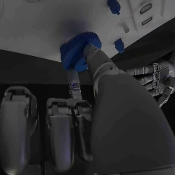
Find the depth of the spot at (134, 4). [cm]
approx. 12 cm
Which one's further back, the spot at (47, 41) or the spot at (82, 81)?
the spot at (82, 81)
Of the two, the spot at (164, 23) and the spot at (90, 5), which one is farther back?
the spot at (164, 23)
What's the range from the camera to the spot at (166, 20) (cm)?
approx. 19 cm
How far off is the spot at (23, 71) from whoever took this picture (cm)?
approx. 19 cm
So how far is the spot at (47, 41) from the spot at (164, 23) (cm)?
approx. 28 cm
